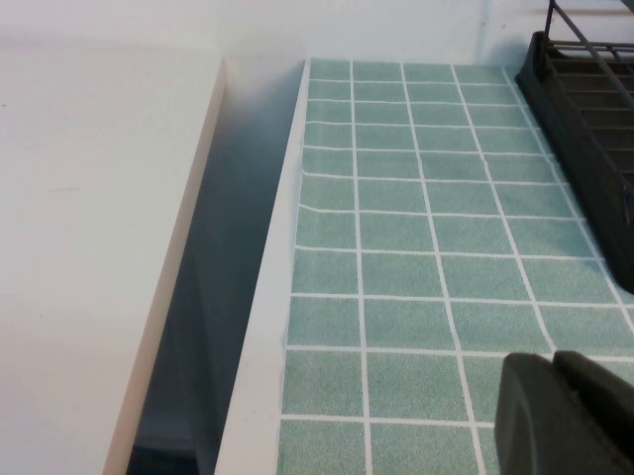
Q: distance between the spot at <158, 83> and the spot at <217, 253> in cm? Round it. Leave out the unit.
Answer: 30
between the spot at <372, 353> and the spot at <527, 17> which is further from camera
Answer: spot at <527, 17>
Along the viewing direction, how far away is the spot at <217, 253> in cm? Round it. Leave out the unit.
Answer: 88
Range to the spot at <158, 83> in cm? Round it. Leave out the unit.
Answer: 64
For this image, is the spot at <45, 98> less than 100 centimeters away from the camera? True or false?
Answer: true
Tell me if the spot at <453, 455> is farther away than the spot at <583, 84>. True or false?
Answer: false
